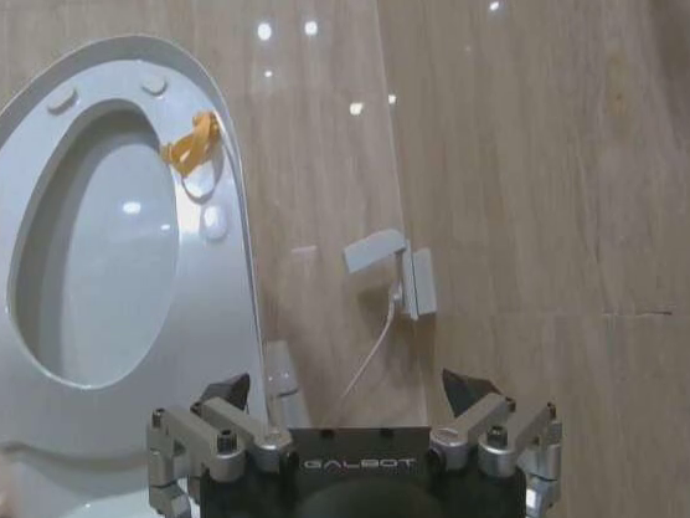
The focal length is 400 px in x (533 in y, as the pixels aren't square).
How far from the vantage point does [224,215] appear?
1.622 feet

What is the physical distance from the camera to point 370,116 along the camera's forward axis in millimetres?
889

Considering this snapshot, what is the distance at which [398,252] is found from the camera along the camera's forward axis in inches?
28.69

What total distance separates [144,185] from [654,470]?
23.83 inches

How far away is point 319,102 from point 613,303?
0.699 metres

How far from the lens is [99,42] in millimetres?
588

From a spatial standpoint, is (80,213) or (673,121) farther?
(80,213)

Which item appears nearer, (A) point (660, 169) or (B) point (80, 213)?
(A) point (660, 169)

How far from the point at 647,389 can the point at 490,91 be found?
0.903ft

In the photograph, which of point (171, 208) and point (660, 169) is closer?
point (660, 169)

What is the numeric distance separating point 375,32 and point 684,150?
76.0 centimetres

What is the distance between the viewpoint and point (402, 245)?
28.24 inches

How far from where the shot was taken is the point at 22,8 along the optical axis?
2.701 feet

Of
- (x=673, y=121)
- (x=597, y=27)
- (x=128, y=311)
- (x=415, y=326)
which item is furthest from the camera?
(x=415, y=326)

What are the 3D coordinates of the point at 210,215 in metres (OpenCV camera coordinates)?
(-0.167, -0.040, 0.494)

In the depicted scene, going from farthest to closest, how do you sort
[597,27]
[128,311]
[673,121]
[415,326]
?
[415,326], [128,311], [597,27], [673,121]

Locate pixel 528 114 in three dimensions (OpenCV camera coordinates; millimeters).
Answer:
(173, -102, 385)

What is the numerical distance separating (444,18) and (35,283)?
613 millimetres

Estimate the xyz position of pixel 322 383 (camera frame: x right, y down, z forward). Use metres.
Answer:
(-0.046, 0.186, 0.801)

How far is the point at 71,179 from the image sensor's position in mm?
557

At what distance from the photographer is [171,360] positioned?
452mm

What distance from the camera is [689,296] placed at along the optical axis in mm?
240

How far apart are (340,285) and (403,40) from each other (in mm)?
377
